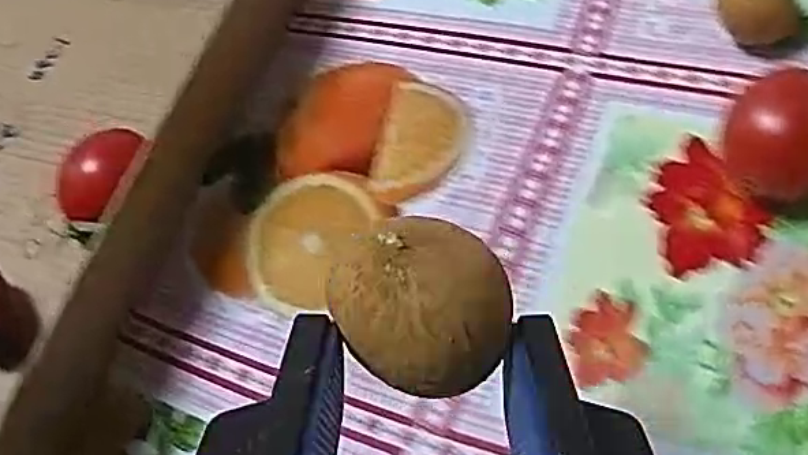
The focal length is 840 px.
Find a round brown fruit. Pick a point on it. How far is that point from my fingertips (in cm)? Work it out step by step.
Where the fingertips would meet: pixel (424, 356), depth ≈ 12.9 cm
Round brown fruit: pixel (421, 297), depth ≈ 11.2 cm
Ahead = object depth - fingertip depth = 11.2 - 12.9 = -1.7 cm
Right of the fingertips ≈ -0.1 cm
Down from the fingertips ≈ -1.3 cm
Straight-line distance = √(ahead² + right² + down²) = √((-1.7)² + (-0.1)² + (-1.3)²) = 2.1 cm
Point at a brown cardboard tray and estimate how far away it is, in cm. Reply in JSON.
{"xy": [19, 32], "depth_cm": 32.7}
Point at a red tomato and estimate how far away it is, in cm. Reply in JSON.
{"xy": [785, 142], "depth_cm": 18.5}
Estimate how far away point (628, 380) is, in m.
0.182
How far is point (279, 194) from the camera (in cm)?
24.3
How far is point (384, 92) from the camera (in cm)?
26.0
